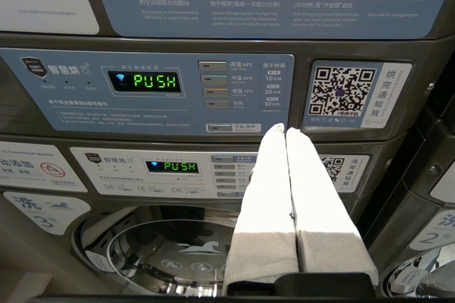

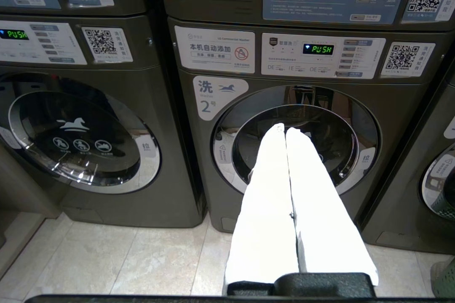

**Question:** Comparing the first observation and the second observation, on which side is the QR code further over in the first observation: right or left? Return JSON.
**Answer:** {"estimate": "right"}

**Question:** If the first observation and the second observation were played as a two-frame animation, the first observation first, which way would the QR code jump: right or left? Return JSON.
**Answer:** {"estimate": "left"}

